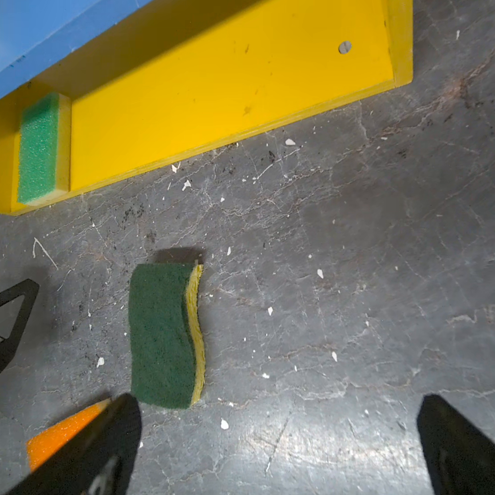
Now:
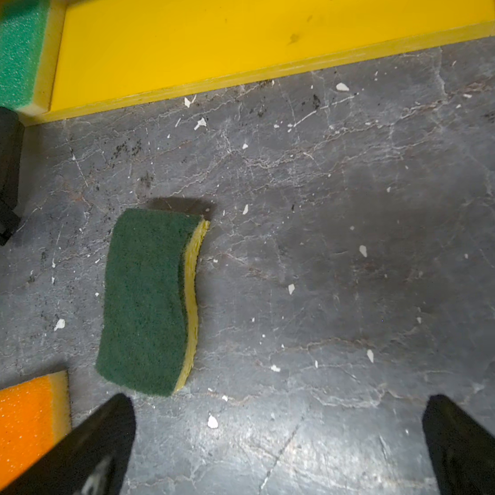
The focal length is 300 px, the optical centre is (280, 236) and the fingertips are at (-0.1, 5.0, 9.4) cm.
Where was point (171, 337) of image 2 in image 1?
[182, 361]
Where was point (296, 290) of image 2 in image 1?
[274, 311]
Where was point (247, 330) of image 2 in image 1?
[241, 348]
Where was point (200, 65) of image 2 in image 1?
[179, 139]
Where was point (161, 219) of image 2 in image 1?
[164, 271]
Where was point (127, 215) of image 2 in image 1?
[138, 269]
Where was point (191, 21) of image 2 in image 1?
[168, 104]
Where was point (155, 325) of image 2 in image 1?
[170, 354]
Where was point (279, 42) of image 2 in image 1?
[237, 114]
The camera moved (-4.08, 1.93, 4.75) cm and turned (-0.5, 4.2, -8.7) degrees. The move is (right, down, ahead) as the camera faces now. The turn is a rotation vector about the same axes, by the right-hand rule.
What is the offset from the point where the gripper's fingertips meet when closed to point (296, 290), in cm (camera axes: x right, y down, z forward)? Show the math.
Match in image 1: (274, 311)
Lens distortion: small
Corrected for the turn = (274, 311) rotated by (0.5, -4.2, 8.7) degrees = (241, 305)
Disparity in x = 241 − 296 = -55 px
Pixels from centre = 241 − 280 = -39 px
Depth = (focal length × move right − pixels from centre × move ahead) / disparity = (300 × (-4.08) − (-39) × 4.75) / (-55) = (-1224 − (-185.25)) / (-55) = -1038.75 / (-55) = 18.9 cm
Right of the camera ≈ 1.1 cm
Down from the camera ≈ 3.2 cm
Offset = (right, down, depth) − fingertips = (1.1, 3.2, 18.9) − (-0.1, 5.0, 9.4) = (1.2, -1.8, 9.5) cm
Between the fingers? no
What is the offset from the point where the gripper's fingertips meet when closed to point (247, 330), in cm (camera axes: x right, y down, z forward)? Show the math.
Match in image 1: (241, 348)
Lens distortion: small
Corrected for the turn = (241, 348) rotated by (0.5, -4.2, 8.7) degrees = (202, 338)
Disparity in x = 202 − 247 = -45 px
Pixels from centre = 202 − 280 = -78 px
Depth = (focal length × move right − pixels from centre × move ahead) / disparity = (300 × (-4.08) − (-78) × 4.75) / (-45) = (-1224 − (-370.5)) / (-45) = -853.5 / (-45) = 19.0 cm
Right of the camera ≈ -2.0 cm
Down from the camera ≈ 5.5 cm
Offset = (right, down, depth) − fingertips = (-2.0, 5.5, 19.0) − (-0.1, 5.0, 9.4) = (-1.9, 0.5, 9.6) cm
Between the fingers? no
